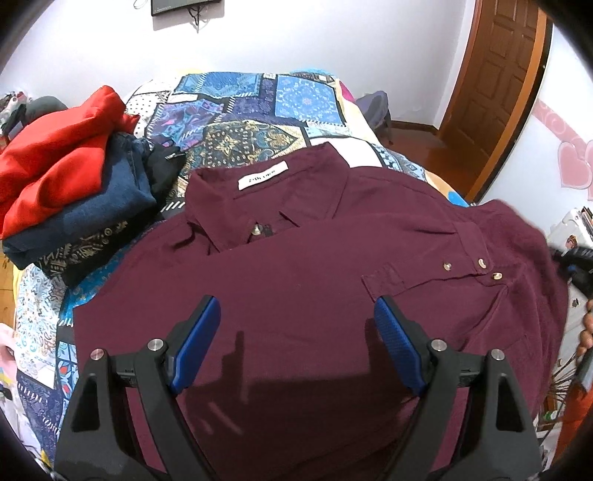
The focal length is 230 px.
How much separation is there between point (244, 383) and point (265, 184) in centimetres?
20.7

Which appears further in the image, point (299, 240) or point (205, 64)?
point (205, 64)

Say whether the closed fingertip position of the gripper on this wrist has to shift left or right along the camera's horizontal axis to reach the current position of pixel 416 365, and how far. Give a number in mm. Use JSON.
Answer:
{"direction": "right", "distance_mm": 41}

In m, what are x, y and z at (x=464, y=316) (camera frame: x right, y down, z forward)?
(0.128, 0.059, 0.132)

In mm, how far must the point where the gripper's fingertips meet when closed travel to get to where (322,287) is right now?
46

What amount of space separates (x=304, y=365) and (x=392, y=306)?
77mm

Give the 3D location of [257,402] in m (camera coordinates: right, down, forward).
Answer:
(-0.026, 0.107, 0.120)

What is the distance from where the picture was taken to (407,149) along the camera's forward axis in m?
1.484

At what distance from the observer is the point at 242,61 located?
1.025 m

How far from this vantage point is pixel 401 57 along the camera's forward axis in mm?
1157

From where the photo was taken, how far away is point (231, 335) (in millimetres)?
156

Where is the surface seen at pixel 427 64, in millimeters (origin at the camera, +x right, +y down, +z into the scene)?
(1063, -1418, 1207)

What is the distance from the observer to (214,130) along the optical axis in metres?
0.324

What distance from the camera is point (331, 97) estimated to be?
61.5 cm

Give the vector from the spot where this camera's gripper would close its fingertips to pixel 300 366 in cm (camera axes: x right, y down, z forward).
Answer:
(0.2, 5.1, 0.6)

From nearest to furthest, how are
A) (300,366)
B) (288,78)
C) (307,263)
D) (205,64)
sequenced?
(300,366), (307,263), (288,78), (205,64)

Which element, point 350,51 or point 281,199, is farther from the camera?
point 350,51

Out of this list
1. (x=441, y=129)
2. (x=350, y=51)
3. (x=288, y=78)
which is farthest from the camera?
(x=441, y=129)

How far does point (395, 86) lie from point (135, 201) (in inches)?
74.86

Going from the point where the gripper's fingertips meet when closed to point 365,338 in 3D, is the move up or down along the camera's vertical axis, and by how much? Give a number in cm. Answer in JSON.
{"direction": "down", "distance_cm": 3.2}

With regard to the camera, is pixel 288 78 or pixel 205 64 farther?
pixel 205 64

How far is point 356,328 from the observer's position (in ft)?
0.476

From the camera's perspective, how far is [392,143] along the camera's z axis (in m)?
1.508

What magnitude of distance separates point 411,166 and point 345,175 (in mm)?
131

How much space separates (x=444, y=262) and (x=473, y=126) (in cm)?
201.3

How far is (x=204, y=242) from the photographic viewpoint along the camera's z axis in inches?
8.68

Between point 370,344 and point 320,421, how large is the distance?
62 mm
